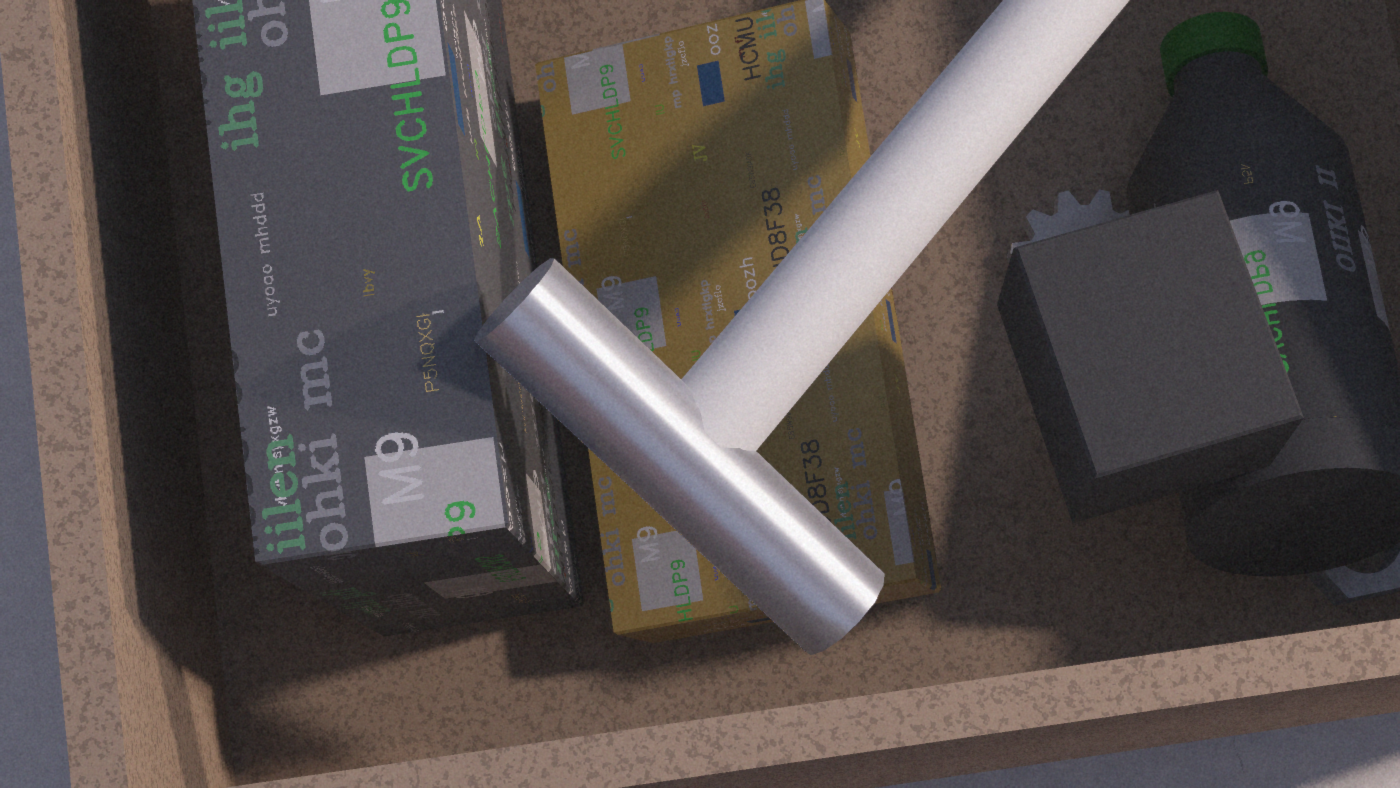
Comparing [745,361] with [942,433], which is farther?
[942,433]

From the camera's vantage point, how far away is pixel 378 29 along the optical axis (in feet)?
2.130

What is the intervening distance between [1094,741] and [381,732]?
20.8 centimetres

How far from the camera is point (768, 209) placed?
0.757m

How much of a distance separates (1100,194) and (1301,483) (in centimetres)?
13.6

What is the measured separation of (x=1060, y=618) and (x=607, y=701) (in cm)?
13.4

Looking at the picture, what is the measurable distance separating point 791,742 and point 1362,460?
0.609ft

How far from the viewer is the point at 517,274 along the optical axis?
0.737 meters

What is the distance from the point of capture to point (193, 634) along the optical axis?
2.411 feet

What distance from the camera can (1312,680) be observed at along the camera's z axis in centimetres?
61.8

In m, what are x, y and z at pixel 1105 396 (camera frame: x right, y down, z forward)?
(0.100, 0.001, 0.662)

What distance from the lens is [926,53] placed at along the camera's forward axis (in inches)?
32.40

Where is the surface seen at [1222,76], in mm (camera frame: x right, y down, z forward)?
(151, -92, 778)

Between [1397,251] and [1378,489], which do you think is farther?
[1397,251]

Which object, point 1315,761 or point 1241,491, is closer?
point 1241,491

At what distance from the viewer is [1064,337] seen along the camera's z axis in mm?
666

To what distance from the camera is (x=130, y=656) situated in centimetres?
63.5
